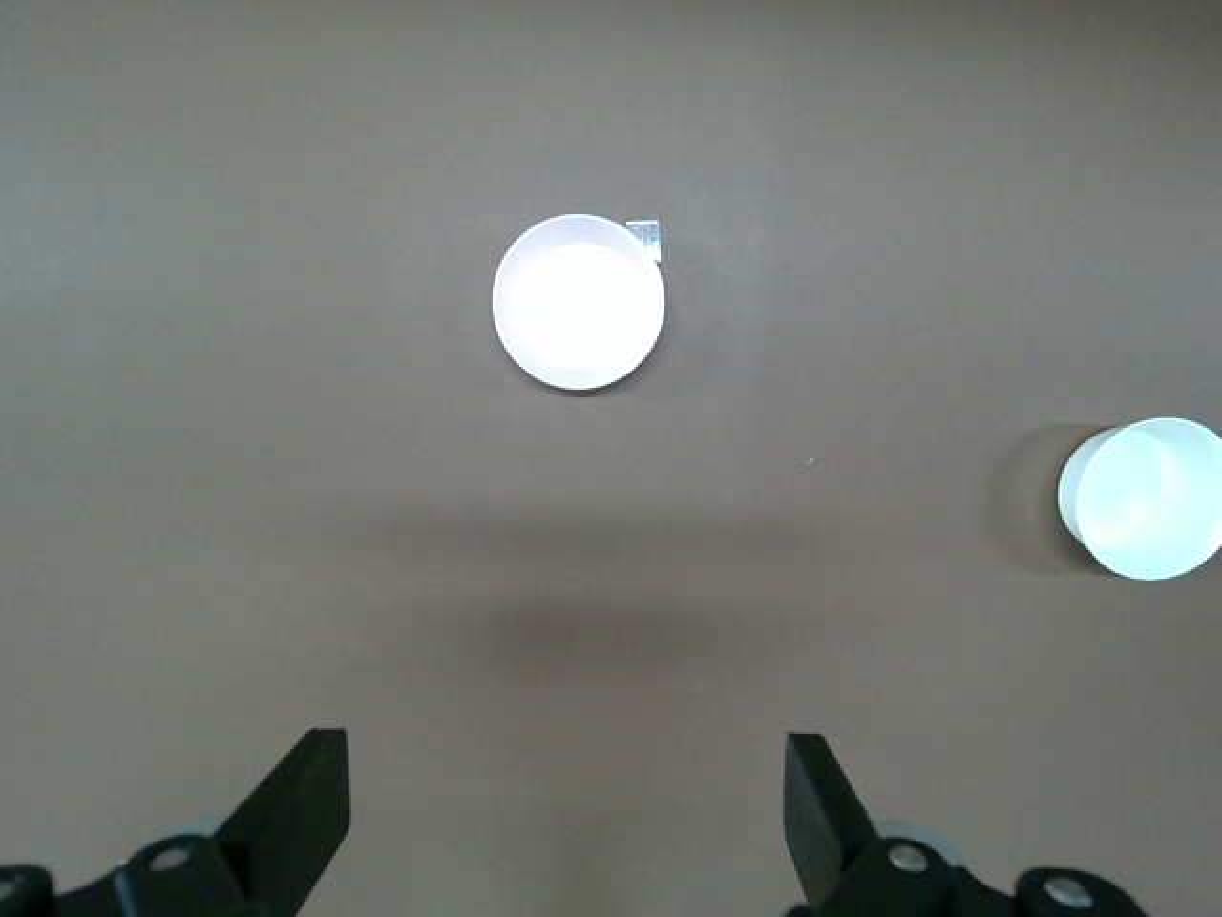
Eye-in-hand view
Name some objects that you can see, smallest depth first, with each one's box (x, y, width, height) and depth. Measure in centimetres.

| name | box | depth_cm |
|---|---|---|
| white bowl | [493, 214, 171, 176] | 54.5 |
| white bowl | [1058, 418, 164, 163] | 56.5 |

